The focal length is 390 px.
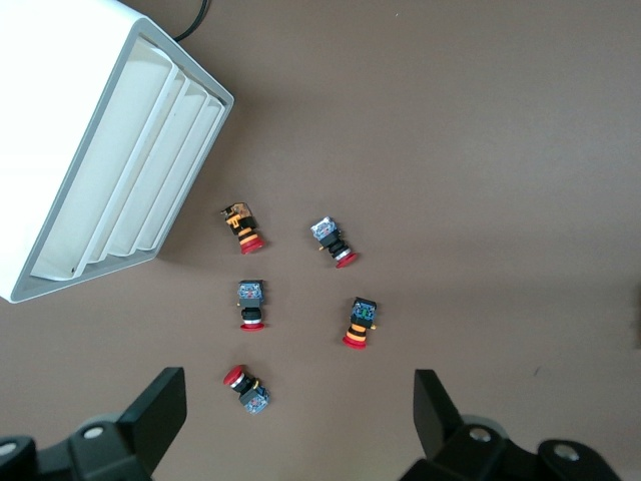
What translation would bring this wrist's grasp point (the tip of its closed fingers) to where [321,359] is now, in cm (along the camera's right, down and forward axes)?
(0.6, 12.7, 47.8)

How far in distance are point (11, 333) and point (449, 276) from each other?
0.742 m

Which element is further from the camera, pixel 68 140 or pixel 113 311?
pixel 113 311

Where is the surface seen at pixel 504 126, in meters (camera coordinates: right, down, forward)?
(0.275, -0.180, 0.588)

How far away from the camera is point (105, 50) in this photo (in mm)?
320

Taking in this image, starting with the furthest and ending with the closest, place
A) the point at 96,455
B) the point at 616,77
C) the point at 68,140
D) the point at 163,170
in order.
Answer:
1. the point at 616,77
2. the point at 163,170
3. the point at 68,140
4. the point at 96,455

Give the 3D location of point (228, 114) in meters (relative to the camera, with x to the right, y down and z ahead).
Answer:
(-0.147, -0.202, 0.600)

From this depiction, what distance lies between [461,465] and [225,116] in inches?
23.32

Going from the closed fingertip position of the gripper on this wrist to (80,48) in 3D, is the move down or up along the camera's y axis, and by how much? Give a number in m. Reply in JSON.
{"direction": "up", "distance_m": 0.226}

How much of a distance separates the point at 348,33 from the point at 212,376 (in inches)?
23.17

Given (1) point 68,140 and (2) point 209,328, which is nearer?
(1) point 68,140

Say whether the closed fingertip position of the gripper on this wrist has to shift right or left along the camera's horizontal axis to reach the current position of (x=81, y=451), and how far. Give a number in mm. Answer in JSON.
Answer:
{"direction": "left", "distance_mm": 52}

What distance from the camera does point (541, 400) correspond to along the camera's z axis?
636mm

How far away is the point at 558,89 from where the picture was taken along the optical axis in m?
0.578

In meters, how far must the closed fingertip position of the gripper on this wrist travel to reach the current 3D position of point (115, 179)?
0.342

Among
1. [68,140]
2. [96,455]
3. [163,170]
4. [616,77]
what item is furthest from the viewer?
[616,77]

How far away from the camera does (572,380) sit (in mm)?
631

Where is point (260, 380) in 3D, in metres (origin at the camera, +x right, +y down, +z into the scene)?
(-0.105, 0.228, 0.651)

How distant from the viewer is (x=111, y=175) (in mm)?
394

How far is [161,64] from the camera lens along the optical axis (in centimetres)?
37.7

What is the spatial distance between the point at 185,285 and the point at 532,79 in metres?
0.627

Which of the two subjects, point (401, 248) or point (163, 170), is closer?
point (163, 170)

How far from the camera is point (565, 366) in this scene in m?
0.628

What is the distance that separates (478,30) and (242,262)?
50.3 centimetres

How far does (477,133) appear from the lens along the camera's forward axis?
1.937ft

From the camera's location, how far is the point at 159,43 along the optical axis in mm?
354

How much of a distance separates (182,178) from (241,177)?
88 mm
